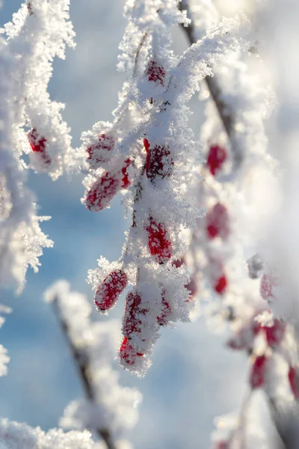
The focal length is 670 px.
What's the depth to the frosted berry at (133, 313), in cm? Roughly is fine.
15 centimetres.
Estimate how far from the lens the red fruit on branch at (158, 241) is. Report lengths in cm. Roughly is fine.
14 centimetres.
How far does point (136, 335) lie from the point of view of this shot, in cm? Roughly is fine.
14 centimetres.
Using depth, how far is point (139, 207) from the frosted berry at (133, 313), in cm? Roughly is fine.
2 centimetres.
What is the depth value of point (25, 114), in cm? Roughly is fine.
16 centimetres.
What depth would a depth sensor at the camera report for point (169, 120), in cm? Roughly is fine.
14 centimetres.
How far off is point (169, 120) from point (136, 335), in cm? Roughly is fine.
5 centimetres.
What's the range from the camera to point (139, 207), in cm? Roughly is fine.
15 centimetres.
